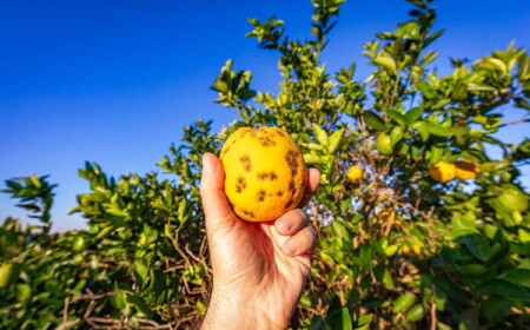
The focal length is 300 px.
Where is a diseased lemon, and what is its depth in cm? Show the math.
Pixel: (263, 173)
Endpoints: (254, 129), (271, 219)
Apparent size = sqrt((271 - 254)^2 + (219 - 129)^2) = 92 px
Actual size: about 7.5 cm
Distance = focal length * actual size / apparent size = 300 * 7.5 / 92 = 24.5 cm
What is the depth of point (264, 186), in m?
0.240
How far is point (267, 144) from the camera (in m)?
0.247
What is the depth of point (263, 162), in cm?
24.0
